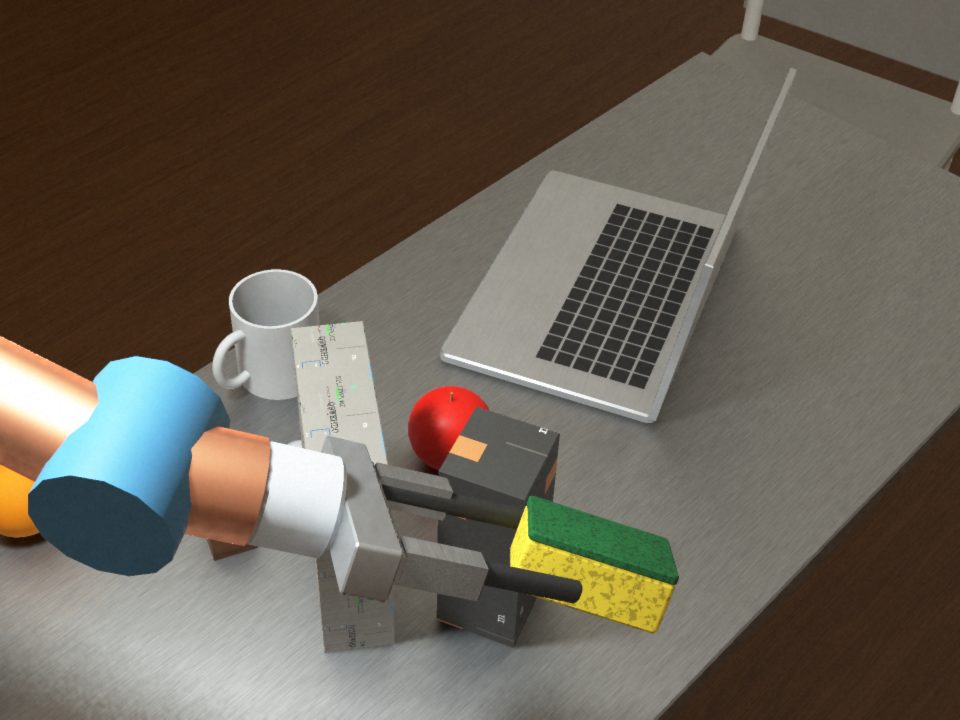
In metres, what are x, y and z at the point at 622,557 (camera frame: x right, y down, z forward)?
(0.085, 0.118, 0.826)

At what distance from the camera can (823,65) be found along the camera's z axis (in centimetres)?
234.2

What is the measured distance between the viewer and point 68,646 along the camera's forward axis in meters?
1.117

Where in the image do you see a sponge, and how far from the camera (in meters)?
[600, 561], 0.823 meters

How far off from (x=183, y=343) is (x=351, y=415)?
1.523 metres

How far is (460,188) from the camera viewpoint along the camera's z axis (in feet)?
9.248

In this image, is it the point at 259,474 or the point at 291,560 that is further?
the point at 291,560

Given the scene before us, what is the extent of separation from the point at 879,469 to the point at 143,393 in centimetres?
76.6

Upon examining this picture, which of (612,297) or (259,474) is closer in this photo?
(259,474)

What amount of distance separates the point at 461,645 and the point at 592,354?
35.4cm

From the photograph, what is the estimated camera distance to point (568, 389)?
132.3 cm

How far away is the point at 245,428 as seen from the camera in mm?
1291

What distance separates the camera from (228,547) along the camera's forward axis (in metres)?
1.176

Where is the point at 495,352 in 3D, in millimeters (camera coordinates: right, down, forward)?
(15, -7, 1356)

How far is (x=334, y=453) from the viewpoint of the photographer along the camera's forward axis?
84.5cm

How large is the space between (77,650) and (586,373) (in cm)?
53.2

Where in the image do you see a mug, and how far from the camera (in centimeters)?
(266,344), 126.7 centimeters

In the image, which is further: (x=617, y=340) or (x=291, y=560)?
(x=617, y=340)

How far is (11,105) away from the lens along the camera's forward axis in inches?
117.34
